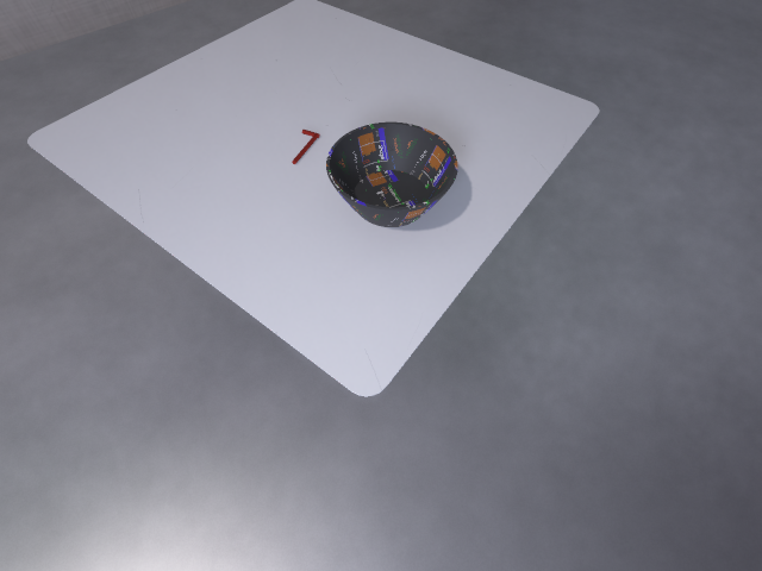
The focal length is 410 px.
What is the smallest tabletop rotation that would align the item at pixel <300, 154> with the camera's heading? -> About 23°.
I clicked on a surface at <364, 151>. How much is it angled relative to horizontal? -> About 64°.
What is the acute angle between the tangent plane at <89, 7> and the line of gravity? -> About 0°.
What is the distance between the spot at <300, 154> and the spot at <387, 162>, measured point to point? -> About 8.2 centimeters.
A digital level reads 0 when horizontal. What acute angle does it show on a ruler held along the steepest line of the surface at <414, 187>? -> About 0°.
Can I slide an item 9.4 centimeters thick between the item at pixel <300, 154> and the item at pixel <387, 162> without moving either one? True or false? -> False.
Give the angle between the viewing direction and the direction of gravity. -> About 34°.
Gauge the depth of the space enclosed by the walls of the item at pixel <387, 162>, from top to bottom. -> About 3.5 centimeters.
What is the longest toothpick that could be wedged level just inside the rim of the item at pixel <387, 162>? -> About 9.6 centimeters.
